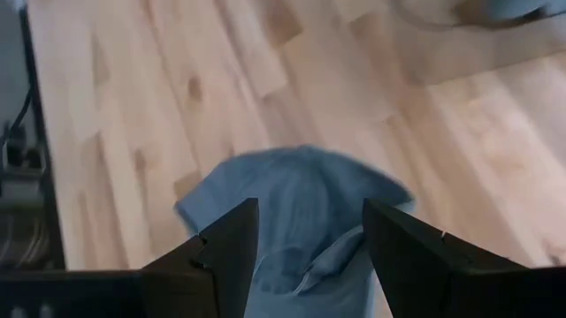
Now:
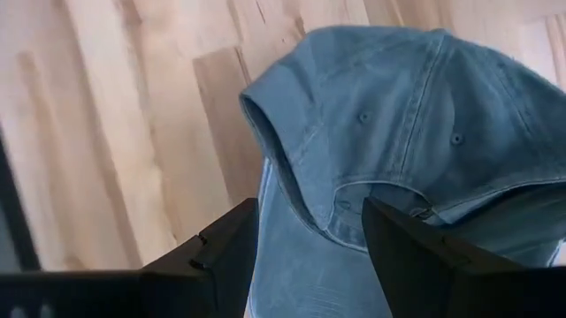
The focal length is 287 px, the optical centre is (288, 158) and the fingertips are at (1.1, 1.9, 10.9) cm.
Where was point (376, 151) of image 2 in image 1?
[284, 225]
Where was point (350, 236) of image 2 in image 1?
[271, 289]
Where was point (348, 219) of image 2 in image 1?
[269, 277]
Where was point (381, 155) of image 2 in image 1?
[287, 227]
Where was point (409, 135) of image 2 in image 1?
[304, 211]
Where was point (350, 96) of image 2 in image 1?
[262, 193]
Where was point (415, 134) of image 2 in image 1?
[306, 211]
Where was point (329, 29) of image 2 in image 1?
[236, 157]
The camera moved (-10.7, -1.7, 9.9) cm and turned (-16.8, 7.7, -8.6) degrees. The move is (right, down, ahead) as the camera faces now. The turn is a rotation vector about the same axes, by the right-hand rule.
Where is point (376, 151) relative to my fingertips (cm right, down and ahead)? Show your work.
In image 1: (284, 225)
Lens distortion: small
With the camera's turn undone = (284, 225) rotated by (16.8, -7.7, 8.6) degrees = (242, 136)
Disparity in x = 242 − 376 = -134 px
Pixels from centre = 242 − 288 = -46 px
Depth = (focal length × move right − pixels from centre × move ahead) / disparity = (287 × (-10.7) − (-46) × 9.9) / (-134) = (-3070.9 − (-455.4)) / (-134) = -2615.5 / (-134) = 19.5 cm
Right of the camera = (x − centre x) × depth / focal length = (376 − 288) × 19.5 / 287 = 6.0 cm
Down from the camera = (y − centre y) × depth / focal length = (151 − 158) × 19.5 / 287 = -0.5 cm
From the fingertips = (right, down, depth) − fingertips = (6.0, -0.5, 19.5) − (1.1, 1.9, 10.9) = (4.9, -2.4, 8.6) cm
Between the fingers? no
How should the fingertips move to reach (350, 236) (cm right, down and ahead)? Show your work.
In image 1: (271, 289)
Lens distortion: small
With the camera's turn undone = (271, 289) rotated by (16.8, -7.7, 8.6) degrees = (222, 192)
Disparity in x = 222 − 350 = -128 px
Pixels from centre = 222 − 288 = -66 px
Depth = (focal length × move right − pixels from centre × move ahead) / disparity = (287 × (-10.7) − (-66) × 9.9) / (-128) = (-3070.9 − (-653.4)) / (-128) = -2417.5 / (-128) = 18.9 cm
Right of the camera = (x − centre x) × depth / focal length = (350 − 288) × 18.9 / 287 = 4.1 cm
Down from the camera = (y − centre y) × depth / focal length = (236 − 158) × 18.9 / 287 = 5.1 cm
From the fingertips = (right, down, depth) − fingertips = (4.1, 5.1, 18.9) − (1.1, 1.9, 10.9) = (3.0, 3.2, 8.0) cm
Between the fingers? no
